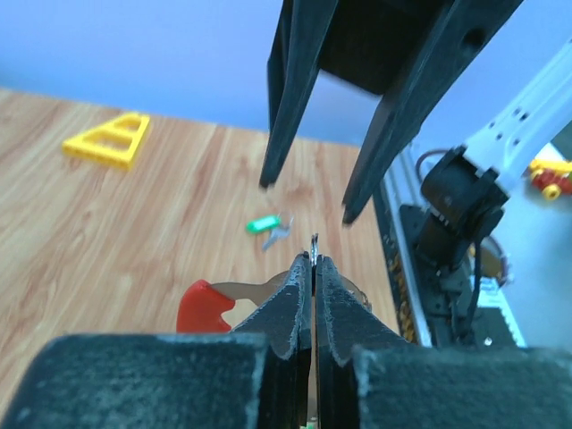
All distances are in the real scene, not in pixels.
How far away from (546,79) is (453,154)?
11.6 cm

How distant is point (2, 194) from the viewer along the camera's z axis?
0.48m

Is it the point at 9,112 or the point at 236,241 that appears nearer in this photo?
the point at 236,241

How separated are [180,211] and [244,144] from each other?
193 mm

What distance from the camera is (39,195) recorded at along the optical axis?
49.2 centimetres

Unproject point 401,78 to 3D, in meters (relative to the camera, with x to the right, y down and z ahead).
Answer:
(0.047, -0.055, 0.154)

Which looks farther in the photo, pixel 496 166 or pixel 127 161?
pixel 127 161

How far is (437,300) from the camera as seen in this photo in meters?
0.45

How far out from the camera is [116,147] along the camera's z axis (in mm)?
582

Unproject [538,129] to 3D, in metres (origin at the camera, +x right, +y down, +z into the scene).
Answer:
(0.257, -0.087, 0.372)

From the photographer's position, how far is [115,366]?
0.03 m

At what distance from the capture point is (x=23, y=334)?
0.36 metres

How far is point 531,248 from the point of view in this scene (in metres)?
0.56

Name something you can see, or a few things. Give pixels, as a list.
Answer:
- keyring (315,247)

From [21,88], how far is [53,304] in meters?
0.53

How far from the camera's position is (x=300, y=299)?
98 millimetres

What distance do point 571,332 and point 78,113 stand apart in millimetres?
775
